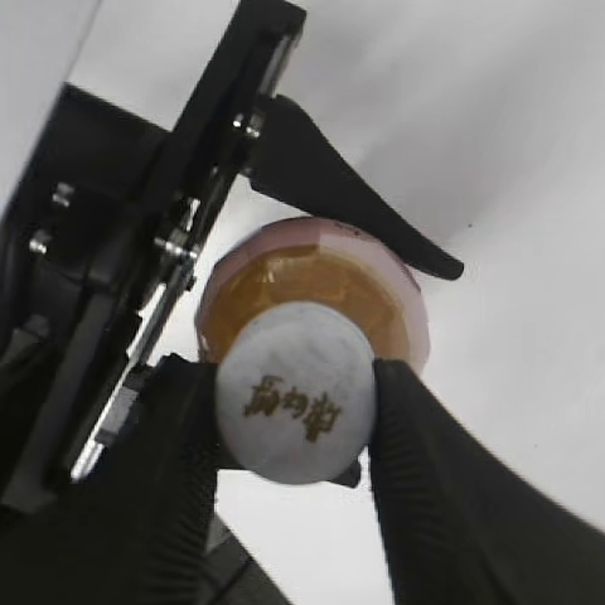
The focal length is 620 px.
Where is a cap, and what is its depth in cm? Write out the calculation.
Position in the image: (295, 391)
Opposite edges: (294, 300), (294, 484)
Span in pixels = 484 - 300 = 184 px
Actual span ≈ 3.3 cm
Distance from the camera = focal length * actual span / span in pixels = 620 * 3.3 / 184 = 11.1 cm
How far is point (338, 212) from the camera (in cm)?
16.9
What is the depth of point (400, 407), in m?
0.097
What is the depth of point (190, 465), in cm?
9.1
